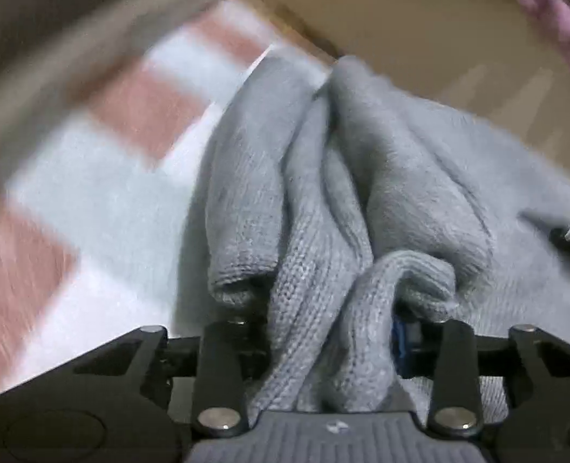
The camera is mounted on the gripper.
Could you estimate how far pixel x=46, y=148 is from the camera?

17 centimeters

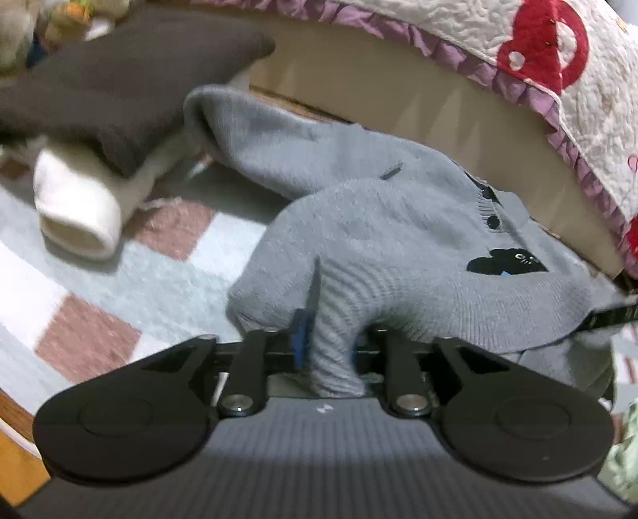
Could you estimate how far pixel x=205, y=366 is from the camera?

8 centimeters

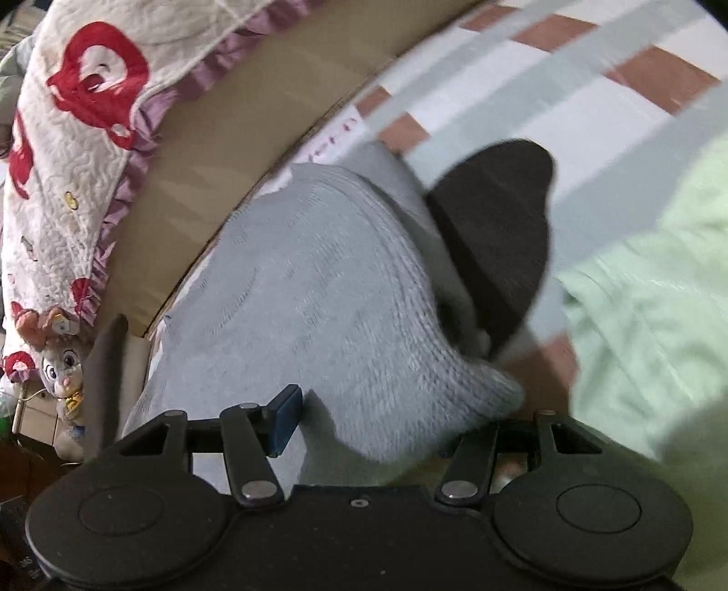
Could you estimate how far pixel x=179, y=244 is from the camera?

62 centimeters

